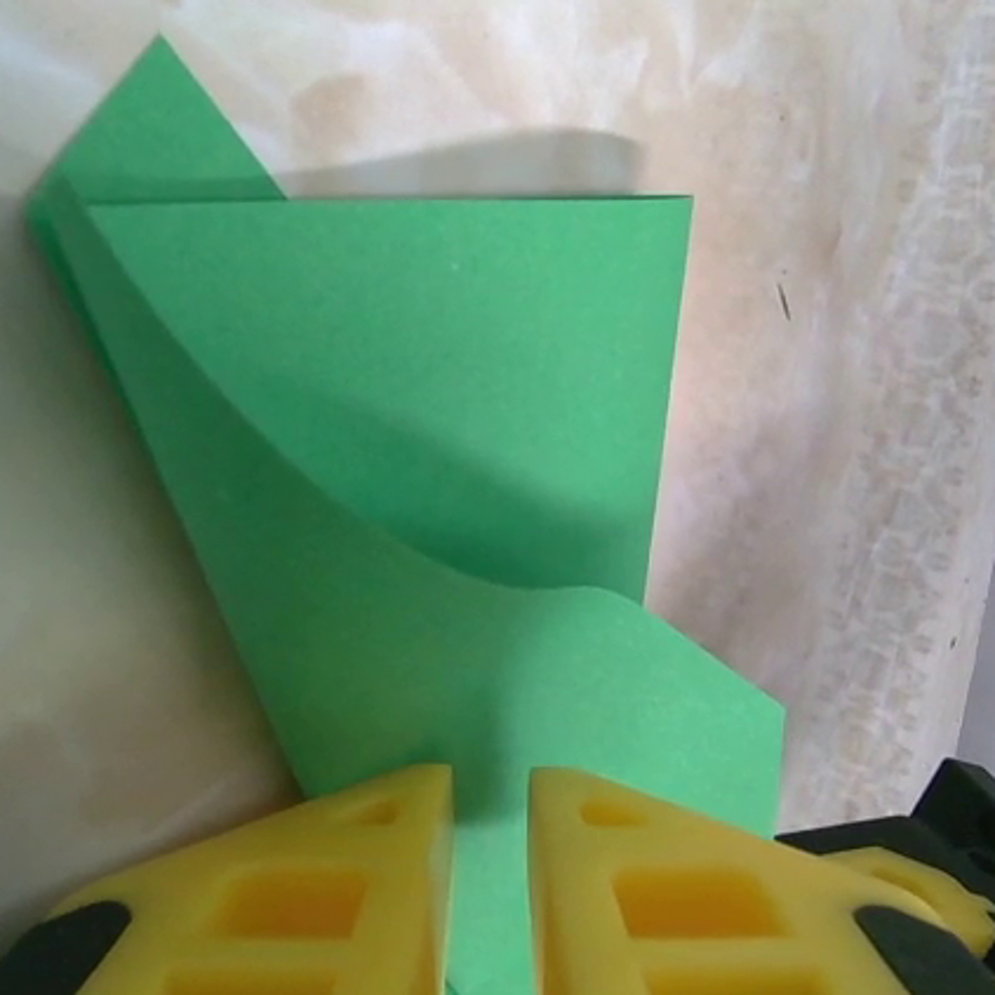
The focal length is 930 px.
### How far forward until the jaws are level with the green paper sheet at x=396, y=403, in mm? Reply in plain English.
7 millimetres more.

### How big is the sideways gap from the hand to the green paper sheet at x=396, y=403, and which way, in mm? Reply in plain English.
Something like 9 millimetres to the left.

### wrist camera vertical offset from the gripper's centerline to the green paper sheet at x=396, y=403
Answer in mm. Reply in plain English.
41 millimetres up relative to the gripper axis.

